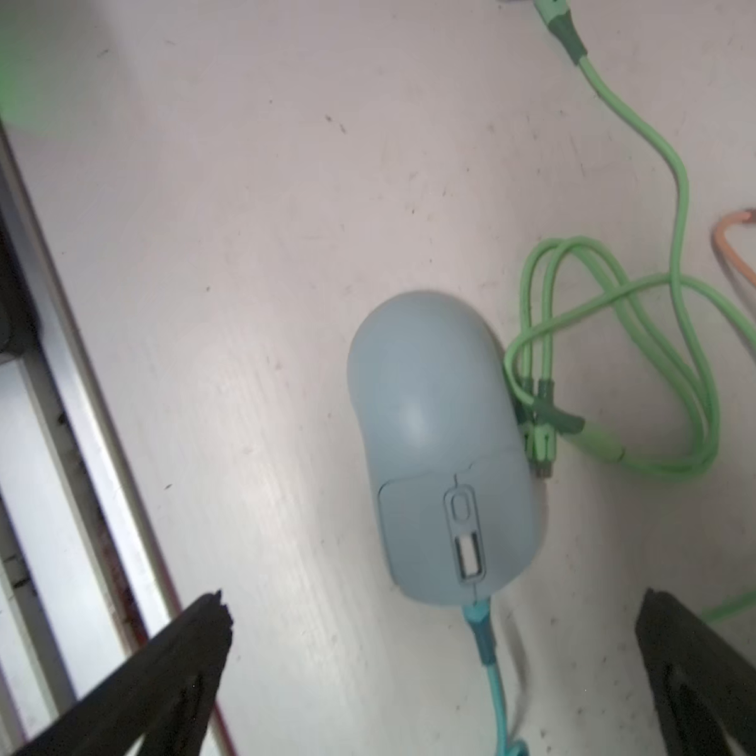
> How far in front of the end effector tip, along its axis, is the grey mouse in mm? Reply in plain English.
Estimated 51 millimeters.
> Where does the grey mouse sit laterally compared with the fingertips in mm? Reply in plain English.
Probably 4 millimeters right.
